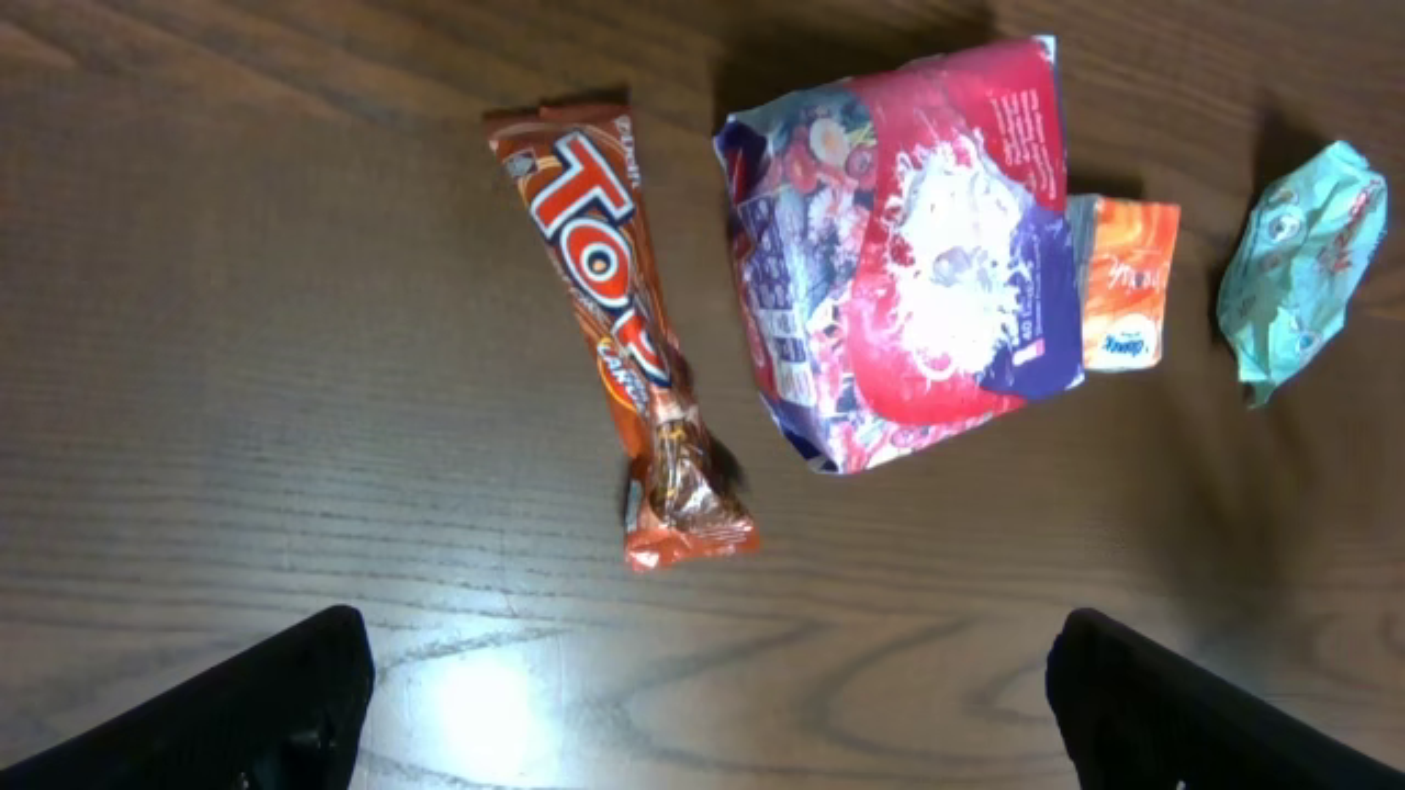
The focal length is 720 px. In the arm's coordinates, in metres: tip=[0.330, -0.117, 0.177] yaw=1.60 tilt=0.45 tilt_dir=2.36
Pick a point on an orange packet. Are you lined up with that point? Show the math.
Orange packet: at (563, 145)
Where the gripper would land: (544, 413)
Gap right in the picture ≈ 0.005 m
Gap up in the picture ≈ 0.094 m
Picture right, in the arm's axes = (cos(yaw), sin(yaw)) = (cos(1.60), sin(1.60)) = (-0.029, 1.000)
Picture up, in the arm's axes = (-sin(yaw), cos(yaw)) = (-1.000, -0.029)
Move = gap right · picture right + gap up · picture up = 0.005 · (-0.029, 1.000) + 0.094 · (-1.000, -0.029) = (-0.094, 0.002) m
Goal = tip + move = (0.330, -0.117) + (-0.094, 0.002) = (0.236, -0.115) m
Distance to move = √((-0.094)² + 0.002²) = 0.094 m
Lined up (within 0.02 m)? 0.094 ≥ 0.02, so no
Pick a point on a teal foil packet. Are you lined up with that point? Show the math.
Teal foil packet: at (1313, 233)
Where the gripper would land: (544, 413)
Gap right in the picture ≈ 0.353 m
Gap up in the picture ≈ 0.077 m
Picture right, in the arm's axes = (cos(yaw), sin(yaw)) = (cos(1.60), sin(1.60)) = (-0.029, 1.000)
Picture up, in the arm's axes = (-sin(yaw), cos(yaw)) = (-1.000, -0.029)
Move = gap right · picture right + gap up · picture up = 0.353 · (-0.029, 1.000) + 0.077 · (-1.000, -0.029) = (-0.087, 0.351) m
Goal = tip + move = (0.330, -0.117) + (-0.087, 0.351) = (0.243, 0.234) m
Distance to move = √((-0.087)² + 0.351²) = 0.362 m
Lined up (within 0.02 m)? 0.362 ≥ 0.02, so no
